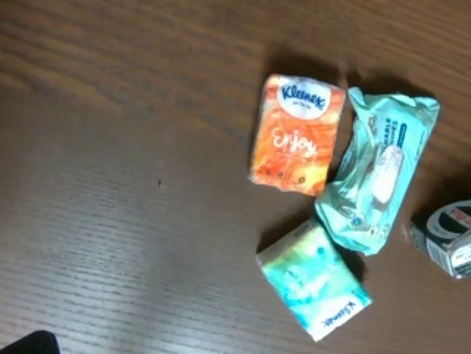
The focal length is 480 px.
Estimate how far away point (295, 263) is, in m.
0.33
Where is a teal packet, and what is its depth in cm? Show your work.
Position in the image: (359, 202)
Edges: (345, 247), (396, 95)
Span in pixels = √((396 - 345)² + (247 - 95)²) = 160 px
True span ≈ 11.0 cm
Distance from the camera = focal length · true span / span in pixels = 480 · 11.0 / 160 = 33.0 cm
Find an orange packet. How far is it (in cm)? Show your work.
Position in the image: (303, 102)
Edges: (282, 188), (307, 78)
Span in pixels = √((307 - 282)² + (188 - 78)²) = 113 px
True span ≈ 7.5 cm
Distance from the camera = focal length · true span / span in pixels = 480 · 7.5 / 113 = 31.9 cm
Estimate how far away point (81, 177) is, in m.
0.32
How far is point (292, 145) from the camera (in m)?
0.32
